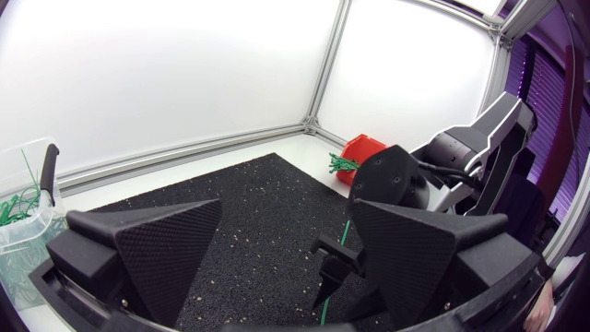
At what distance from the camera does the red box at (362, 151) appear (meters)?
Roughly 0.766 metres.
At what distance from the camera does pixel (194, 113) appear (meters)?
Roughly 0.525 metres.
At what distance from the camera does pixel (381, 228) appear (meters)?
Roughly 0.077 metres.
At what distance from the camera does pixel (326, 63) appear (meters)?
Roughly 0.872 metres.
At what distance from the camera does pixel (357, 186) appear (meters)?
Roughly 0.169 metres.
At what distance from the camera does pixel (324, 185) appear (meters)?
Roughly 0.579 metres.
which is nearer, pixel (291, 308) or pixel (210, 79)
Pixel (291, 308).
